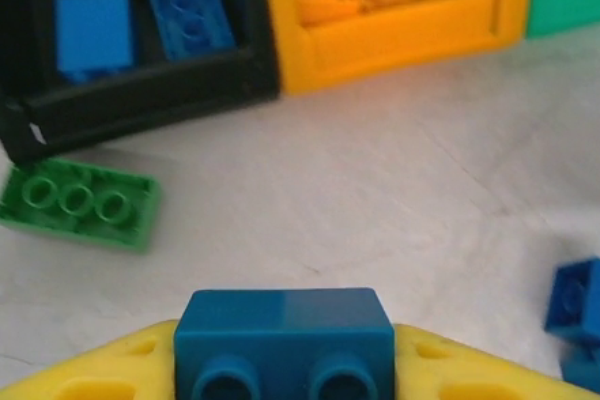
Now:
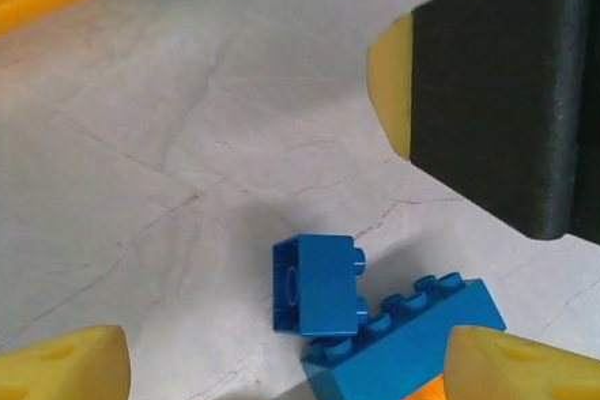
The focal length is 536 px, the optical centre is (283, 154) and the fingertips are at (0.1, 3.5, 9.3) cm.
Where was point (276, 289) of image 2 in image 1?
[553, 300]
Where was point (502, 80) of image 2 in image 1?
out of view
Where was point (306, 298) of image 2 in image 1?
[592, 306]
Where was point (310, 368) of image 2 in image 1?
[570, 366]
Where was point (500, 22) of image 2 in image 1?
out of view
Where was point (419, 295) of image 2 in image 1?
out of view
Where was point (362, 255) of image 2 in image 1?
out of view
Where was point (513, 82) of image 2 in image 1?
out of view
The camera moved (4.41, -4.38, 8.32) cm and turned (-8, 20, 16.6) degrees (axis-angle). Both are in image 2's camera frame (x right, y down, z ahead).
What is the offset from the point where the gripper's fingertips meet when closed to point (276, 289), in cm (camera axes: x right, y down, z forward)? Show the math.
Same point in image 1: (553, 300)
Lens distortion: small
Without the rotation = (553, 300) rotated by (8, -20, -16.6) degrees = (361, 164)
Parallax in y = 164 − 289 = -125 px
Pixels from centre = 164 − 154 = 10 px
Depth = (focal length × move down − pixels from centre × move ahead) ÷ parallax = (536 × (-4.38) − 10 × 8.32) ÷ (-125) = (-2347.68 − 83.2) ÷ (-125) = -2430.88 ÷ (-125) = 19.4 cm
Right of the camera = (x − centre x) × depth ÷ focal length = (276 − 283) × 19.4 ÷ 536 = -0.3 cm
Down from the camera = (y − centre y) × depth ÷ focal length = (289 − 154) × 19.4 ÷ 536 = 4.9 cm
From the fingertips = (right, down, depth) − fingertips = (-0.3, 4.9, 19.4) − (0.1, 3.5, 9.3) = (-0.4, 1.4, 10.1) cm
If I closed now, would that point be between the fingertips? no
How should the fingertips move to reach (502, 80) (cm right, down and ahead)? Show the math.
Same point in image 1: out of view, so can't triangulate
Estimated depth ≈ 10.6 cm
Right of the camera = (x − centre x) × depth ÷ focal length = (502 − 283) × 10.6 ÷ 536 = 4.3 cm
Down from the camera = (y − centre y) × depth ÷ focal length = (80 − 154) × 10.6 ÷ 536 = -1.5 cm
From the fingertips = (right, down, depth) − fingertips = (4.3, -1.5, 10.6) − (0.1, 3.5, 9.3) = (4.2, -5.0, 1.3) cm
If I closed now, would that point be between the fingertips? no
